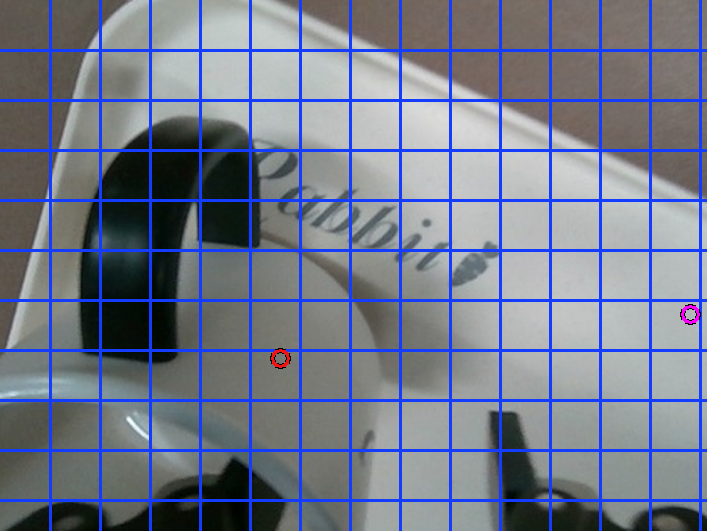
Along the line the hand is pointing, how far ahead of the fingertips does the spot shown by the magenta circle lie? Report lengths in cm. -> 2.5 centimeters
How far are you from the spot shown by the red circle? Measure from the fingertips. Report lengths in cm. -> 5.4 centimeters
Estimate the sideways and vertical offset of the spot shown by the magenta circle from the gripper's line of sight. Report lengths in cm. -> right: 8.5 centimeters, up: 3.4 centimeters
